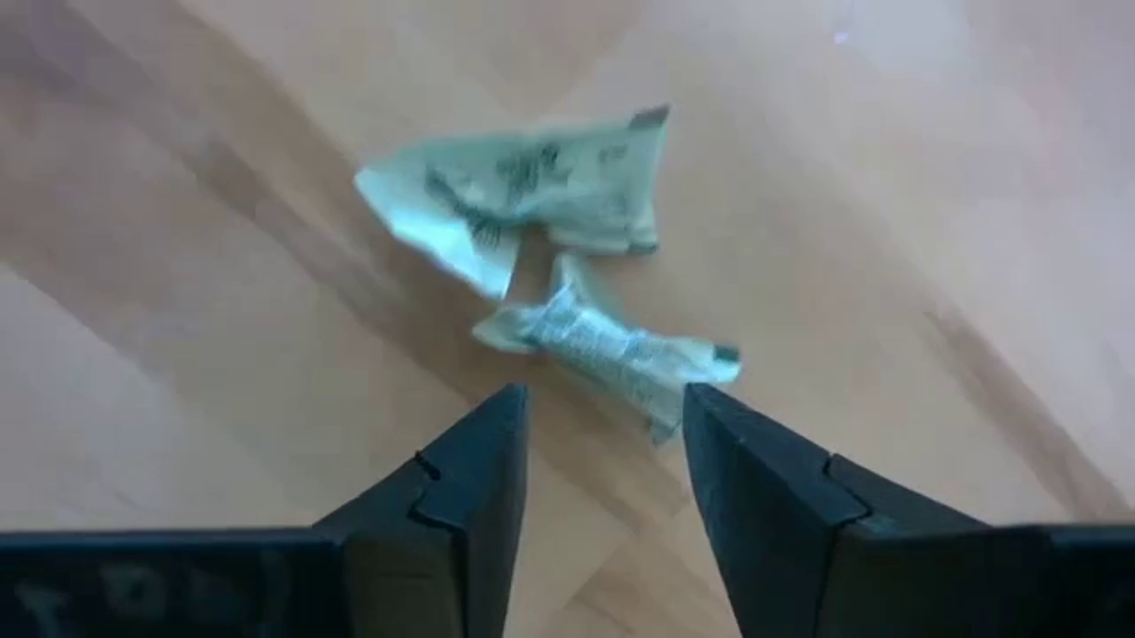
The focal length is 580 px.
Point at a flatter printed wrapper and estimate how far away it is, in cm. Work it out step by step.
Pixel: (454, 194)
Edges: (391, 230), (650, 192)
Span in the image = sqrt((650 - 391)**2 + (230 - 192)**2) = 262 px
Real span ~ 5.1 cm
Depth = focal length * real span / span in the image = 580 * 5.1 / 262 = 11.3 cm
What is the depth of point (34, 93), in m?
0.105
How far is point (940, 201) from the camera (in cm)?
13.2
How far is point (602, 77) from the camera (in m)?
0.119
